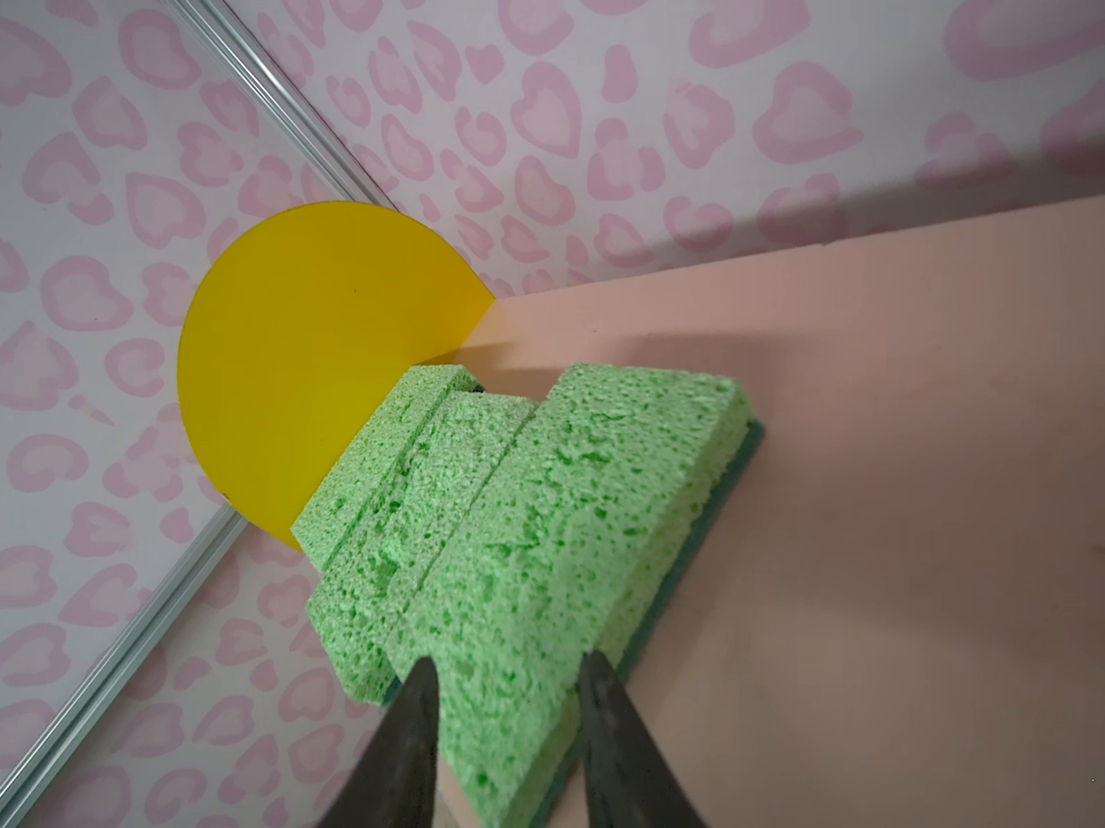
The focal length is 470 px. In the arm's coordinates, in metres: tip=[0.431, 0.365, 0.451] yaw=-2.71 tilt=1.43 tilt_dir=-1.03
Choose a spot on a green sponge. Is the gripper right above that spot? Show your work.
Green sponge: at (416, 507)
Spot straight below the gripper: (556, 715)
Offset right in the image ≈ -0.056 m
Offset up in the image ≈ 0.089 m
Image right, in the arm's axes = (cos(yaw), sin(yaw)) = (cos(-2.71), sin(-2.71)) = (-0.908, -0.418)
Image up, in the arm's axes = (-sin(yaw), cos(yaw)) = (0.418, -0.908)
Move = offset right × image right + offset up × image up = -0.056 × (-0.908, -0.418) + 0.089 × (0.418, -0.908) = (0.088, -0.057) m
Target = tip + move = (0.431, 0.365) + (0.088, -0.057) = (0.519, 0.308) m
Distance to move = √(0.088² + (-0.057)²) = 0.105 m
Lined up (within 0.02 m)? 0.105 ≥ 0.02, so no
